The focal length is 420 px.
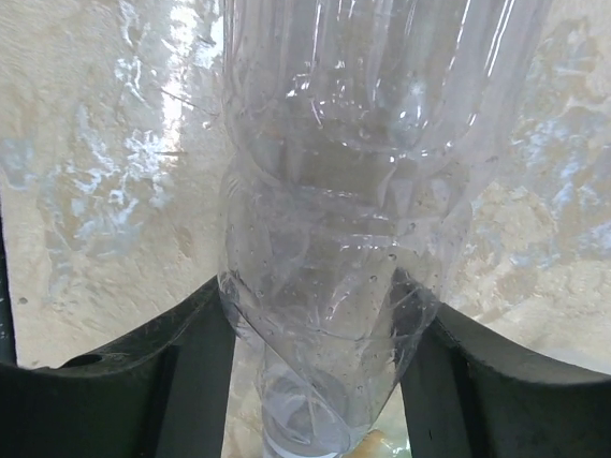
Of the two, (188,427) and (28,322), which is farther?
(28,322)

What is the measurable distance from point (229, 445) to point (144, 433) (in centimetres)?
17.6

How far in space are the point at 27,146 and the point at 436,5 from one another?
14.4 cm

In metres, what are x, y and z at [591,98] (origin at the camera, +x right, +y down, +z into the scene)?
(0.101, -0.046, 0.145)

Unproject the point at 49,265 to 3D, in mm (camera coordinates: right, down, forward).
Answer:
(-102, 15, 171)

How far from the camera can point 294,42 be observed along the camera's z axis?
134mm

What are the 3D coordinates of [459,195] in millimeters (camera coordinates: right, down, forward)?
(59, -13, 161)

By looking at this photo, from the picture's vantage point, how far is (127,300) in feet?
0.59

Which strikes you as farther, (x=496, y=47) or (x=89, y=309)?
(x=89, y=309)

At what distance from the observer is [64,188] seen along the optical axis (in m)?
0.16

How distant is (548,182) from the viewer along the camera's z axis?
0.16 m

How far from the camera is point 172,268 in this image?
0.17 m

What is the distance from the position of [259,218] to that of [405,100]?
0.07m

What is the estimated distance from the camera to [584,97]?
14.5 centimetres

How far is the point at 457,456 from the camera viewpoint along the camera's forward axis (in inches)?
3.14

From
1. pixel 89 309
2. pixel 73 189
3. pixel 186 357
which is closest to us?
pixel 186 357

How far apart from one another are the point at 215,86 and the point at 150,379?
0.327 ft

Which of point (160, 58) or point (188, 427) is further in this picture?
point (160, 58)

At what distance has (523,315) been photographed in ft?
0.62

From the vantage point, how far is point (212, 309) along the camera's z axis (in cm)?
11.2

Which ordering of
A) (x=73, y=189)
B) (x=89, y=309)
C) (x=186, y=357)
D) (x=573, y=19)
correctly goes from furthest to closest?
(x=89, y=309), (x=73, y=189), (x=573, y=19), (x=186, y=357)

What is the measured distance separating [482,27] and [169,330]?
12.9 cm

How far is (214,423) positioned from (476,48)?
139 millimetres
